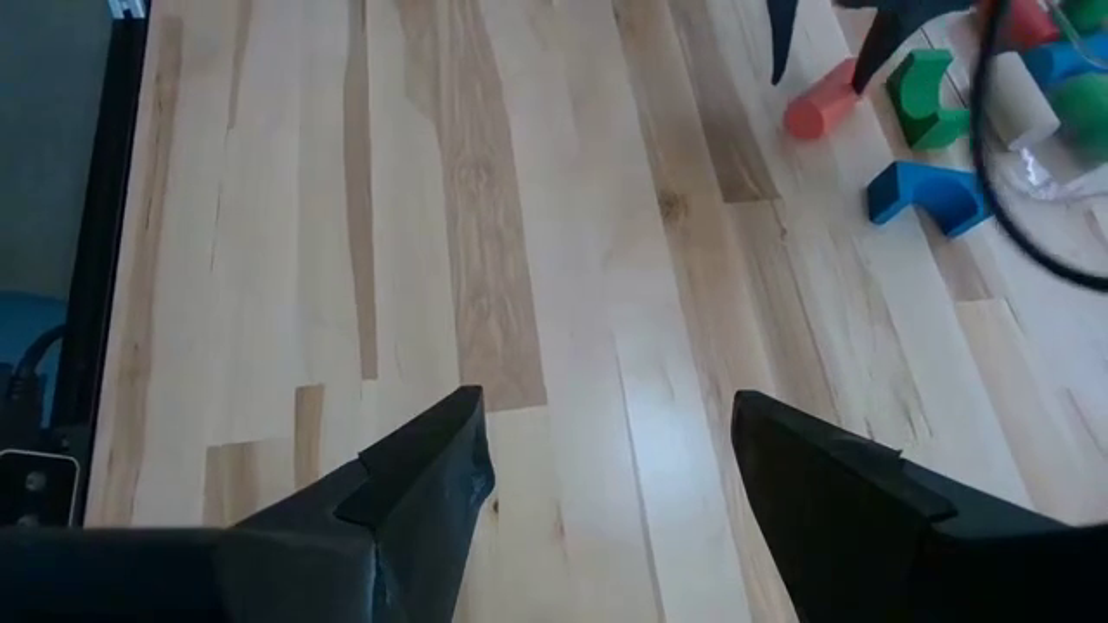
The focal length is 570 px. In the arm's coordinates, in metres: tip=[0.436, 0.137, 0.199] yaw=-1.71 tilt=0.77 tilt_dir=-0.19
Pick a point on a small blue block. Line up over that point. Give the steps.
Small blue block: at (940, 189)
Spot straight below the gripper: (562, 504)
Gap right in the picture ≈ 0.239 m
Gap up in the picture ≈ 0.191 m
Picture right, in the arm's axes = (cos(yaw), sin(yaw)) = (cos(-1.71), sin(-1.71)) = (-0.139, -0.990)
Picture up, in the arm's axes = (-sin(yaw), cos(yaw)) = (0.990, -0.139)
Move = gap right × picture right + gap up × picture up = 0.239 × (-0.139, -0.990) + 0.191 × (0.990, -0.139) = (0.156, -0.263) m
New position = tip + move = (0.436, 0.137) + (0.156, -0.263) = (0.592, -0.126) m
Distance to move = √(0.156² + (-0.263)²) = 0.306 m
Lined up before moving (within 0.02 m)? 0.306 ≥ 0.02, so no
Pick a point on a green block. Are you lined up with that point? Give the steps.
Green block: at (932, 123)
Spot straight below the gripper: (562, 504)
Gap right in the picture ≈ 0.245 m
Gap up in the picture ≈ 0.242 m
Picture right, in the arm's axes = (cos(yaw), sin(yaw)) = (cos(-1.71), sin(-1.71)) = (-0.139, -0.990)
Picture up, in the arm's axes = (-sin(yaw), cos(yaw)) = (0.990, -0.139)
Move = gap right × picture right + gap up × picture up = 0.245 × (-0.139, -0.990) + 0.242 × (0.990, -0.139) = (0.206, -0.276) m
New position = tip + move = (0.436, 0.137) + (0.206, -0.276) = (0.642, -0.139) m
Distance to move = √(0.206² + (-0.276)²) = 0.344 m
Lined up (within 0.02 m)? 0.344 ≥ 0.02, so no
